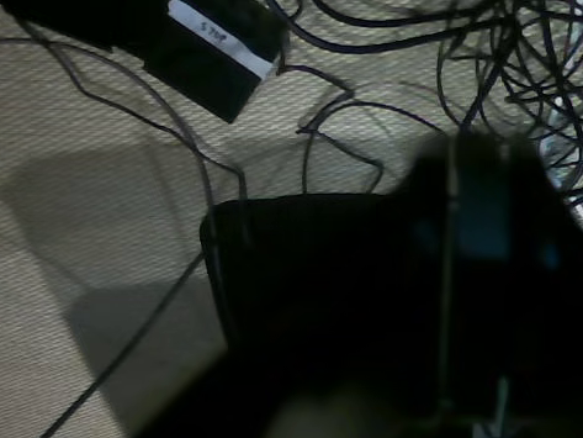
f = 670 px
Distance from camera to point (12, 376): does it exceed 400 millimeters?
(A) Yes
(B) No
A
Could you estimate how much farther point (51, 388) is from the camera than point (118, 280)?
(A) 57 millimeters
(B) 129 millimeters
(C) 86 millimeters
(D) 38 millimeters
B
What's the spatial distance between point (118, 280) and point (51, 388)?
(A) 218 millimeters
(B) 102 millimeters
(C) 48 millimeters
A
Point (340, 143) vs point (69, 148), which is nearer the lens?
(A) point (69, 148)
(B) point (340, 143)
B
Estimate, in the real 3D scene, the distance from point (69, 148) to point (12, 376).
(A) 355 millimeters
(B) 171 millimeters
A
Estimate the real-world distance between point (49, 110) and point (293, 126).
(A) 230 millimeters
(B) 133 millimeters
A
